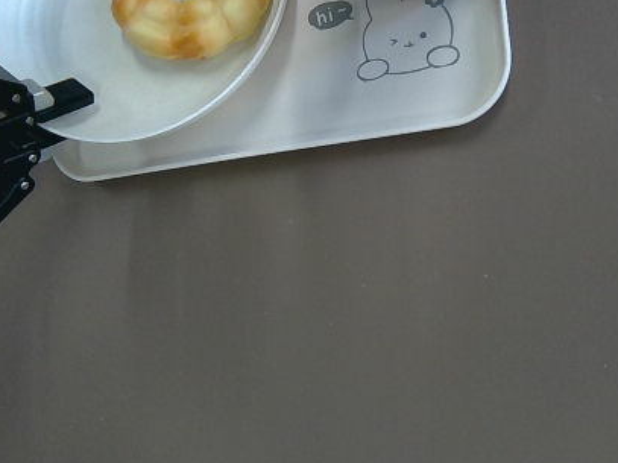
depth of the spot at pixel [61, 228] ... 48.5 centimeters
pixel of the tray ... [465, 84]
